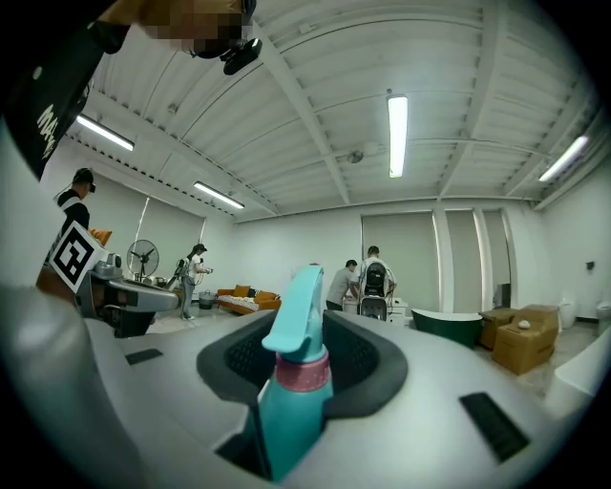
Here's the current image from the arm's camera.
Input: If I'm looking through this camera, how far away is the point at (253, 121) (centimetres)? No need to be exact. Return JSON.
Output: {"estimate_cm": 140}
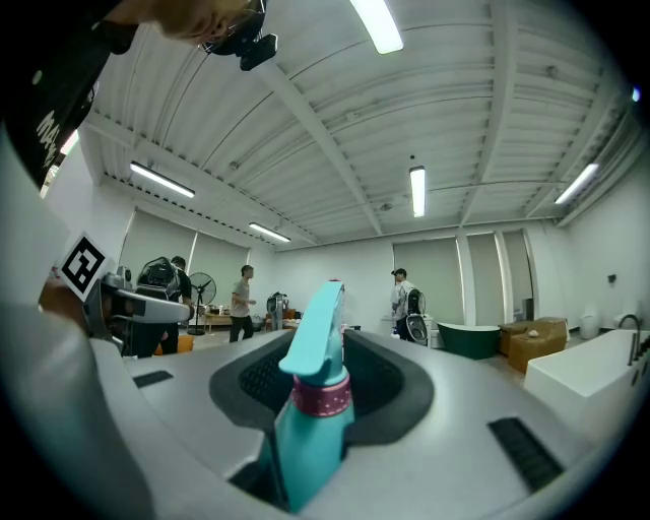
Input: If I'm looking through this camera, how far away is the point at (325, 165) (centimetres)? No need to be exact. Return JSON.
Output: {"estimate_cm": 191}
